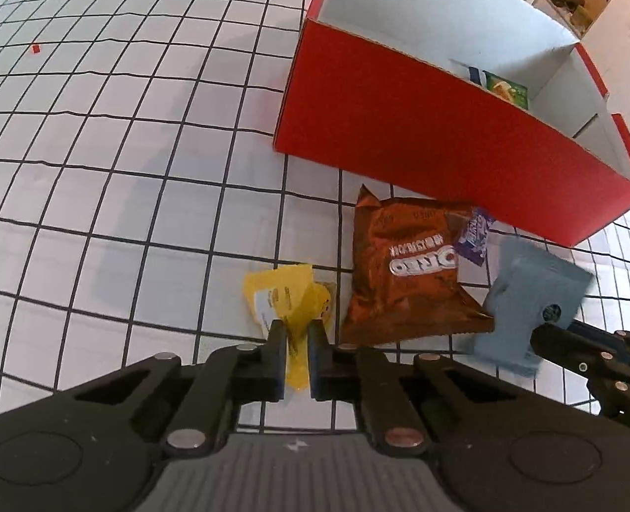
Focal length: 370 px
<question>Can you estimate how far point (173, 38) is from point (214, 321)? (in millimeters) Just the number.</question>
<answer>250</answer>
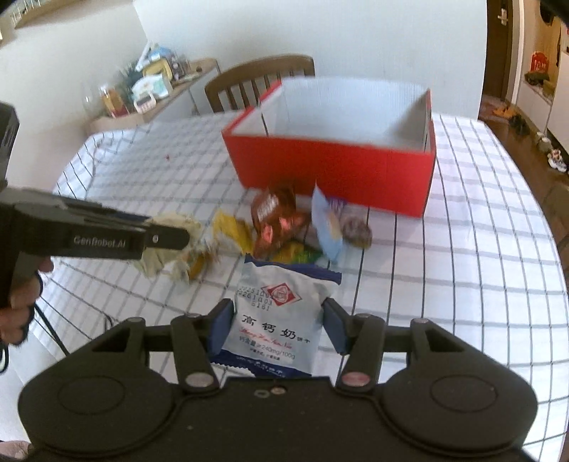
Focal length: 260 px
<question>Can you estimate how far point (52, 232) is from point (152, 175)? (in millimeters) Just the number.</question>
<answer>492</answer>
